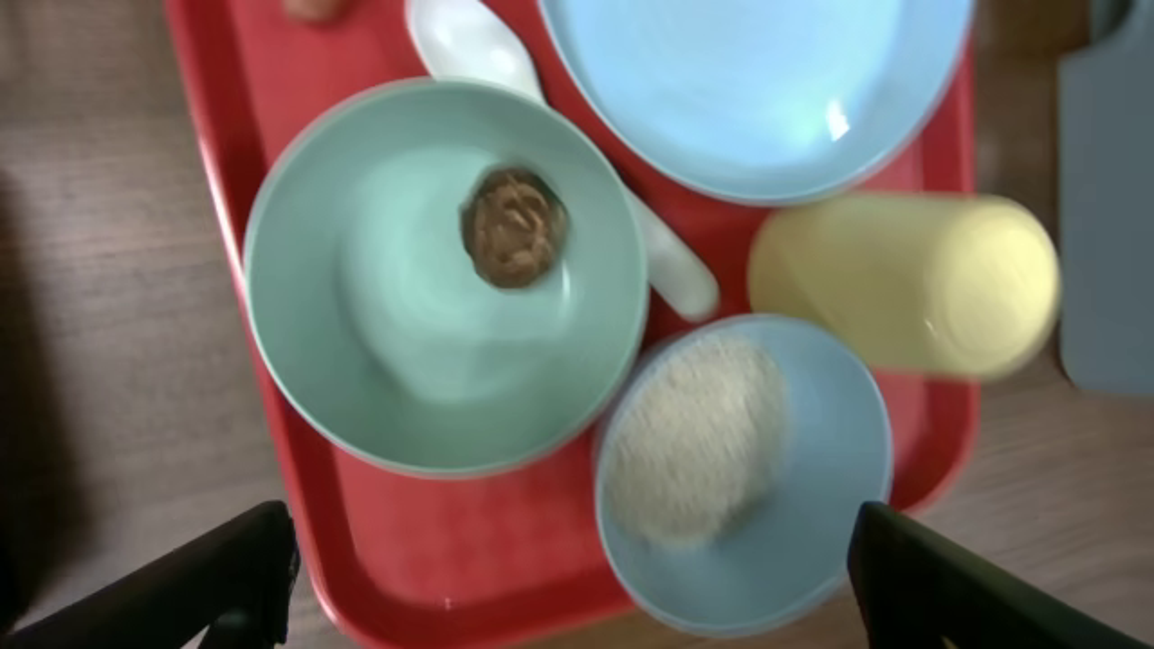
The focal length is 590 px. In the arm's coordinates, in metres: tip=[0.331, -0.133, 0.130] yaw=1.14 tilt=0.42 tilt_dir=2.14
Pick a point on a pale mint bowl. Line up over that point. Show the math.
Pale mint bowl: at (446, 372)
Going straight down, the gripper lands at: (494, 375)
Offset right in the image ≈ -0.018 m
Offset up in the image ≈ 0.001 m
Image right, in the arm's axes = (cos(yaw), sin(yaw)) = (cos(1.14), sin(1.14)) = (0.418, 0.909)
Image up, in the arm's axes = (-sin(yaw), cos(yaw)) = (-0.909, 0.418)
Move = offset right × image right + offset up × image up = -0.018 × (0.418, 0.909) + 0.001 × (-0.909, 0.418) = (-0.008, -0.016) m
Goal = tip + move = (0.331, -0.133) + (-0.008, -0.016) = (0.323, -0.149) m
Length of the move = √((-0.008)² + (-0.016)²) = 0.018 m
Lined up before moving (within 0.02 m)? 0.018 < 0.02, so yes
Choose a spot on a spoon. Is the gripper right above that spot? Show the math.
Spoon: at (471, 47)
Going straight down, the gripper lands at: (494, 375)
Offset right in the image ≈ -0.009 m
Offset up in the image ≈ 0.117 m
Image right, in the arm's axes = (cos(yaw), sin(yaw)) = (cos(1.14), sin(1.14)) = (0.418, 0.909)
Image up, in the arm's axes = (-sin(yaw), cos(yaw)) = (-0.909, 0.418)
Move = offset right × image right + offset up × image up = -0.009 × (0.418, 0.909) + 0.117 × (-0.909, 0.418) = (-0.110, 0.041) m
Goal = tip + move = (0.331, -0.133) + (-0.110, 0.041) = (0.221, -0.092) m
Length of the move = √((-0.110)² + 0.041²) = 0.117 m
Lined up (within 0.02 m)? 0.117 ≥ 0.02, so no
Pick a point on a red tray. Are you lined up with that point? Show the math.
Red tray: at (455, 565)
Going straight down, the gripper lands at: (494, 375)
Offset right in the image ≈ -0.016 m
Offset up in the image ≈ -0.081 m
Image right, in the arm's axes = (cos(yaw), sin(yaw)) = (cos(1.14), sin(1.14)) = (0.418, 0.909)
Image up, in the arm's axes = (-sin(yaw), cos(yaw)) = (-0.909, 0.418)
Move = offset right × image right + offset up × image up = -0.016 × (0.418, 0.909) + (-0.081) × (-0.909, 0.418) = (0.067, -0.048) m
Goal = tip + move = (0.331, -0.133) + (0.067, -0.048) = (0.398, -0.181) m
Length of the move = √(0.067² + (-0.048)²) = 0.082 m
Lined up (within 0.02 m)? 0.082 ≥ 0.02, so no
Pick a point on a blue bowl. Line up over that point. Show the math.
Blue bowl: at (767, 96)
Going straight down, the gripper lands at: (494, 375)
Offset right in the image ≈ 0.112 m
Offset up in the image ≈ 0.112 m
Image right, in the arm's axes = (cos(yaw), sin(yaw)) = (cos(1.14), sin(1.14)) = (0.418, 0.909)
Image up, in the arm's axes = (-sin(yaw), cos(yaw)) = (-0.909, 0.418)
Move = offset right × image right + offset up × image up = 0.112 × (0.418, 0.909) + 0.112 × (-0.909, 0.418) = (-0.055, 0.149) m
Goal = tip + move = (0.331, -0.133) + (-0.055, 0.149) = (0.276, 0.016) m
Length of the move = √((-0.055)² + 0.149²) = 0.159 m
Lined up before moving (within 0.02 m)? 0.159 ≥ 0.02, so no
